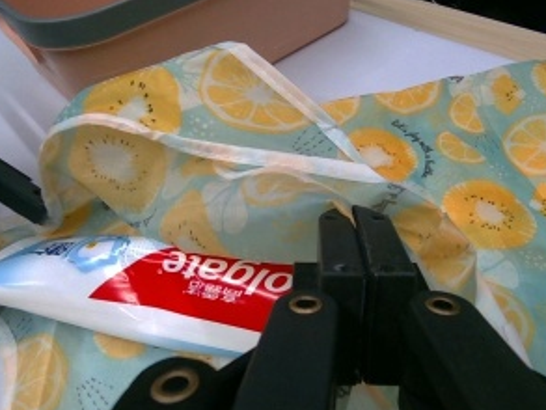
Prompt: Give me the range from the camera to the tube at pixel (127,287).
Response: Approximately 0.18 meters.

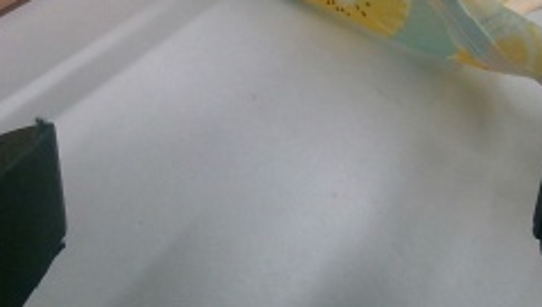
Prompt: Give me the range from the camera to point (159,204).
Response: Approximately 0.13 meters.

